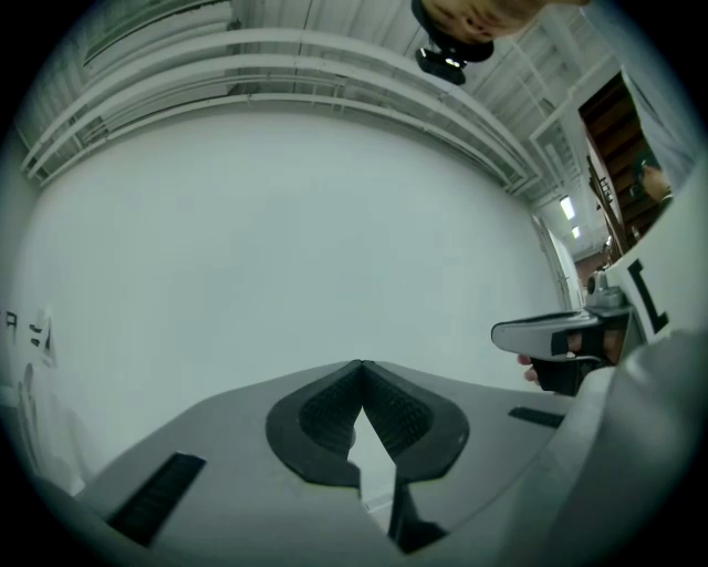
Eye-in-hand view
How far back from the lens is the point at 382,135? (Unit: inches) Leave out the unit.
35.9
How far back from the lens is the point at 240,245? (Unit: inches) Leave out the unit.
18.1
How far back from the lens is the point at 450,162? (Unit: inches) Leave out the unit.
43.5
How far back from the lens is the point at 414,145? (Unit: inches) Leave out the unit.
39.3
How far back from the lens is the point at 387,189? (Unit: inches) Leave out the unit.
28.5
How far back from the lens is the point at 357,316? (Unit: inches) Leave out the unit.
19.8
